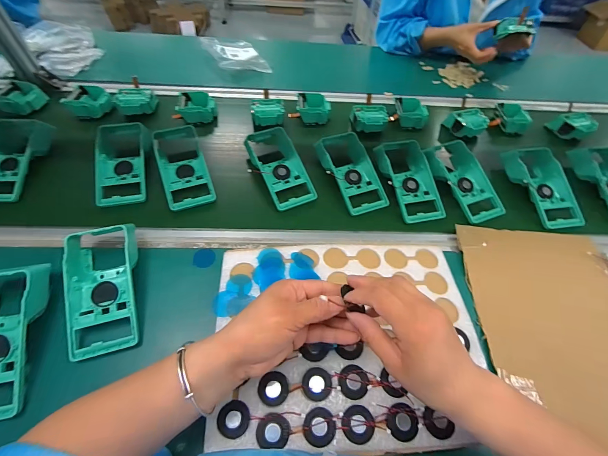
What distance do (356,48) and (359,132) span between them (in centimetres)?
58.2

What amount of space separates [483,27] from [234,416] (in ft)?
3.401

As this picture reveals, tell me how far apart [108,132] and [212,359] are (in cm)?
54.8

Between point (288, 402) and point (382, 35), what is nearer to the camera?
point (288, 402)

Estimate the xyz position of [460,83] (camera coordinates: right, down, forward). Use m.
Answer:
(0.455, -0.420, 0.860)

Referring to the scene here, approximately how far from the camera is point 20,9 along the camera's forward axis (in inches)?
34.75

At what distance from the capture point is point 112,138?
589mm

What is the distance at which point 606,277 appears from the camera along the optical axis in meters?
0.495

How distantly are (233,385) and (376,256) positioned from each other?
0.258m

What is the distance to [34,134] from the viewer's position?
57.9 cm

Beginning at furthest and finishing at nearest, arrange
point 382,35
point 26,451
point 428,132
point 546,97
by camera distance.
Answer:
point 546,97 > point 382,35 > point 428,132 > point 26,451

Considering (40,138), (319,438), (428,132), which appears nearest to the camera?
(319,438)

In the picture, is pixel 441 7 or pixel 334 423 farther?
pixel 441 7

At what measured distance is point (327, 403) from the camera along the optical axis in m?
0.318

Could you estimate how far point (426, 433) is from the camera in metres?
0.311

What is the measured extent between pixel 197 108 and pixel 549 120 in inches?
34.23

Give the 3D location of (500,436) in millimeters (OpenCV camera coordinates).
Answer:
(151, 160, 227)

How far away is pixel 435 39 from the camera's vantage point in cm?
87.1

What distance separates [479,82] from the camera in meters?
0.857

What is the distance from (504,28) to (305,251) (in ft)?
2.714

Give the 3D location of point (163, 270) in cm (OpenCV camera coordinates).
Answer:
(-21.9, 6.7, 46.1)

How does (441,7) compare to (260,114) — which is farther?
(441,7)

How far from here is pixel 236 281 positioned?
39.7 cm
